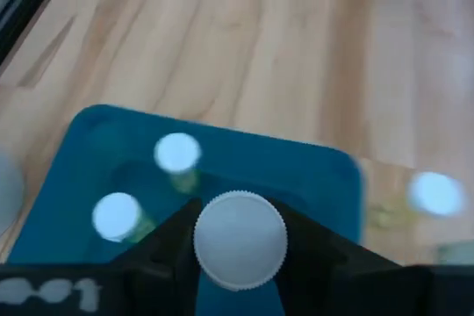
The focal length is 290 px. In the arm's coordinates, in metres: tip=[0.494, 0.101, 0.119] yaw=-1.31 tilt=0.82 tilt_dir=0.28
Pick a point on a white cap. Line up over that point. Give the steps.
White cap: at (240, 219)
Where the gripper would land: (236, 210)
Offset right in the image ≈ -0.001 m
Offset up in the image ≈ -0.011 m
Image right, in the arm's axes = (cos(yaw), sin(yaw)) = (cos(-1.31), sin(-1.31)) = (0.258, -0.966)
Image up, in the arm's axes = (-sin(yaw), cos(yaw)) = (0.966, 0.258)
Move = offset right × image right + offset up × image up = -0.001 × (0.258, -0.966) + (-0.011) × (0.966, 0.258) = (-0.011, -0.002) m
Goal = tip + move = (0.494, 0.101) + (-0.011, -0.002) = (0.483, 0.099) m
Distance to move = √((-0.011)² + (-0.002)²) = 0.011 m
Lined up to begin with (within 0.02 m)? 0.011 < 0.02, so yes
